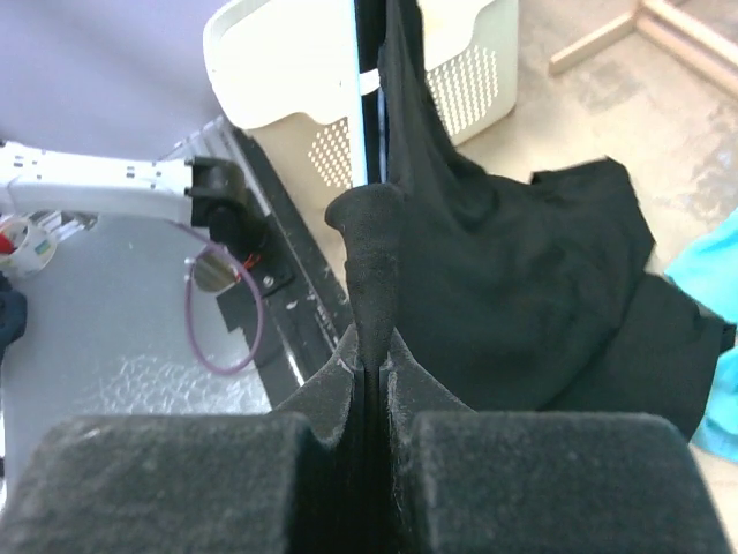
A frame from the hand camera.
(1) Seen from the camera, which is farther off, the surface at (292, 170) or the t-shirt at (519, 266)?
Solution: surface at (292, 170)
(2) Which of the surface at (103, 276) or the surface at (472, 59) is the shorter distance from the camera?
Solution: surface at (472, 59)
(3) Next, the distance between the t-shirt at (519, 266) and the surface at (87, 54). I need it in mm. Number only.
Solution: 679
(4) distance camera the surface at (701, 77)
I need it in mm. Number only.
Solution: 573
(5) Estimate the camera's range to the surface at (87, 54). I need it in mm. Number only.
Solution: 653
